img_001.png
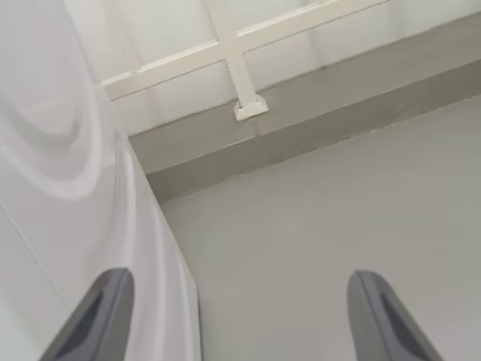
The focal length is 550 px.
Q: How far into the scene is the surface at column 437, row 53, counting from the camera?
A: 121.9 centimetres
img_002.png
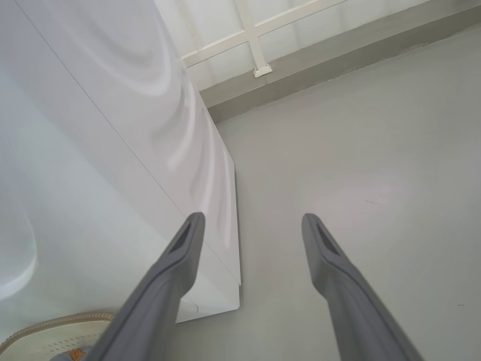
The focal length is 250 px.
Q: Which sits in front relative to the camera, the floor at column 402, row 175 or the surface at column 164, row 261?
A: the surface at column 164, row 261
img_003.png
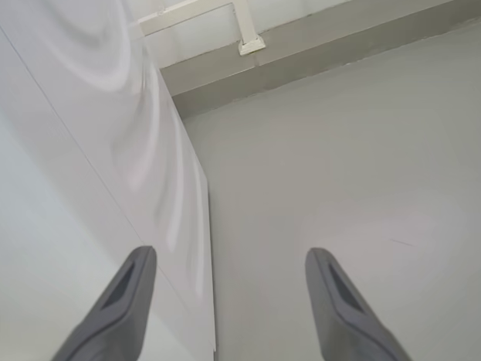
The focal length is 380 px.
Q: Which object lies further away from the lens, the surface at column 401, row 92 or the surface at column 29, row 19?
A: the surface at column 401, row 92
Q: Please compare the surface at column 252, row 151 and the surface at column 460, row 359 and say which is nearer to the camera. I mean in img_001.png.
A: the surface at column 460, row 359
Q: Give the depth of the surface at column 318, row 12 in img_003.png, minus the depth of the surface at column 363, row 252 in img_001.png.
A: 39.6 centimetres
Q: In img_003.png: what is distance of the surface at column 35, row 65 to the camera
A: 26.9 centimetres
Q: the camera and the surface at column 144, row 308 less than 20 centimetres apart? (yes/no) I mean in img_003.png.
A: yes
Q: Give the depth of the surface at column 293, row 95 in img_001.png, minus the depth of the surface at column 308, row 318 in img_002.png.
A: 90.3 centimetres
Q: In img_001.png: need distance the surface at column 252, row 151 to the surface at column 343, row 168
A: 20.3 centimetres
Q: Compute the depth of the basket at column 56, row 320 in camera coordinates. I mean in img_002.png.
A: 37.3 centimetres
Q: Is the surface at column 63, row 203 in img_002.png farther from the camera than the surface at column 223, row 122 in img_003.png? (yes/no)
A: no
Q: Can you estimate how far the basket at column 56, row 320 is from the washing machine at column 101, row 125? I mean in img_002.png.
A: 35.3 centimetres
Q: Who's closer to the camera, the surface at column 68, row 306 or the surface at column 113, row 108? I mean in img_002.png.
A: the surface at column 113, row 108
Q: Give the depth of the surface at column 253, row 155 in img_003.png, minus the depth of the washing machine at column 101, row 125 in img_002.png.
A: 64.1 centimetres
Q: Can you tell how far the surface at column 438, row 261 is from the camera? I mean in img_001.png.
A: 76.0 centimetres
